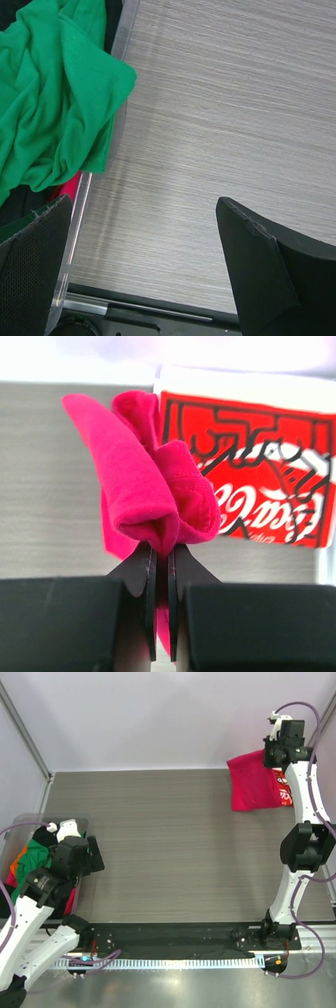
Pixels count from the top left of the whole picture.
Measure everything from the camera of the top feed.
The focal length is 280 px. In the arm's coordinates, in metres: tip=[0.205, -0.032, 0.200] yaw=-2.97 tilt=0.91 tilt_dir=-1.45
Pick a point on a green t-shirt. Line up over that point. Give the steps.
Green t-shirt: pixel (5, 119)
Spot straight below the gripper: (136, 189)
Error right in the picture ≈ -0.110 m
Error up in the picture ≈ 0.061 m
Picture right, in the arm's axes = (cos(yaw), sin(yaw)) = (cos(-2.97), sin(-2.97)) = (-0.985, -0.171)
Picture up, in the arm's axes = (-sin(yaw), cos(yaw)) = (0.171, -0.985)
Move = error right × picture right + error up × picture up = -0.110 × (-0.985, -0.171) + 0.061 × (0.171, -0.985) = (0.119, -0.041) m
New position = tip + move = (0.205, -0.032) + (0.119, -0.041) = (0.324, -0.073) m
Length of the move = √(0.119² + (-0.041)²) = 0.126 m
Lined up before moving (within 0.02 m)? 0.126 ≥ 0.02, so no
